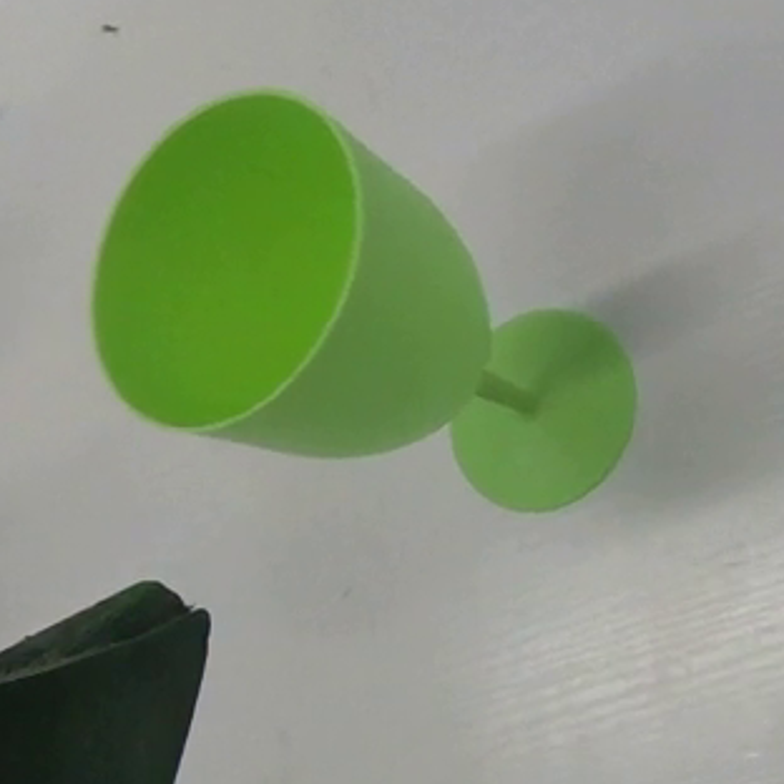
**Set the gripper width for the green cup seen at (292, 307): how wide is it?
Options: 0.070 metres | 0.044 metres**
0.070 metres

